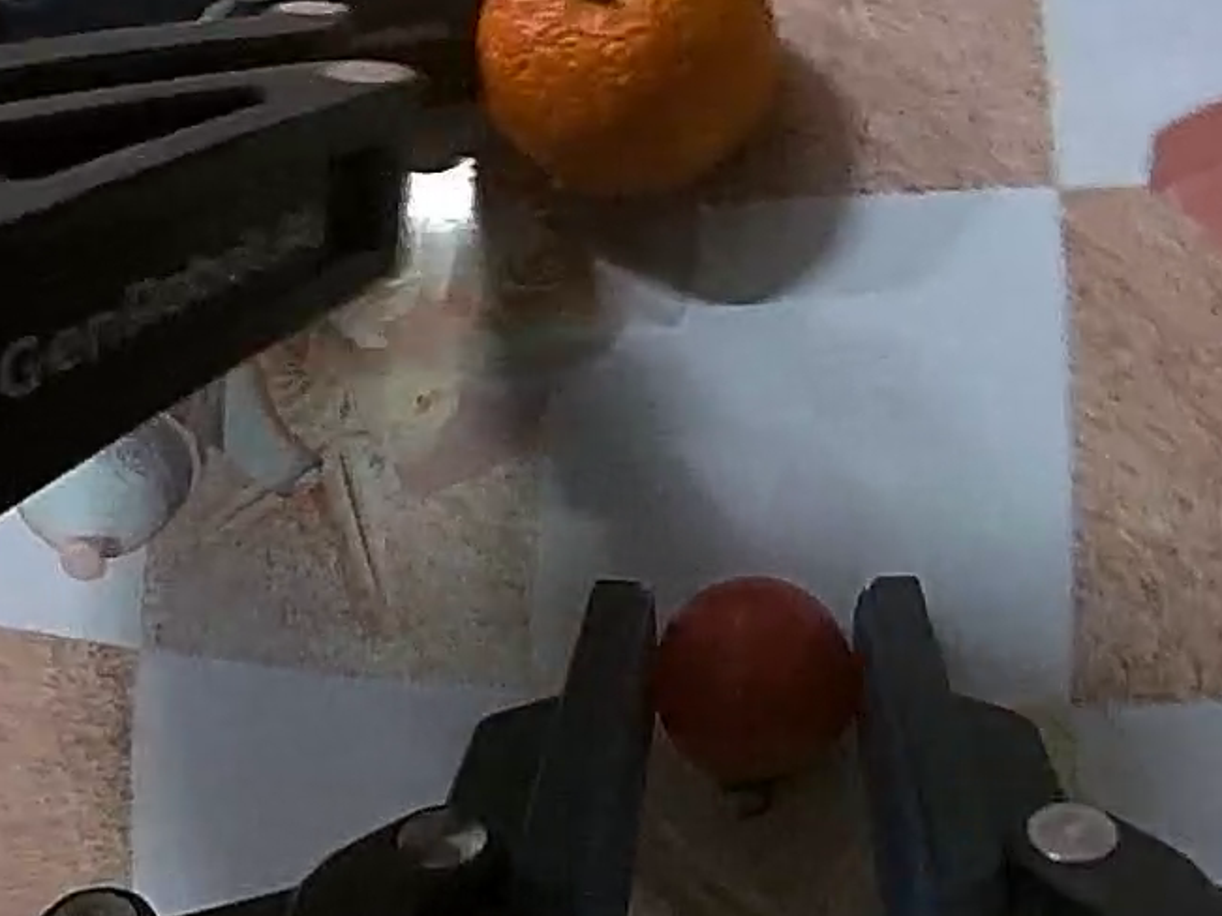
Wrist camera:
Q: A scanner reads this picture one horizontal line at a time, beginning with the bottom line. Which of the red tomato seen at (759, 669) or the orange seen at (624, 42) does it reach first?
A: The red tomato.
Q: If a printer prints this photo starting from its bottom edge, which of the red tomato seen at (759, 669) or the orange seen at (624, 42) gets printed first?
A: The red tomato.
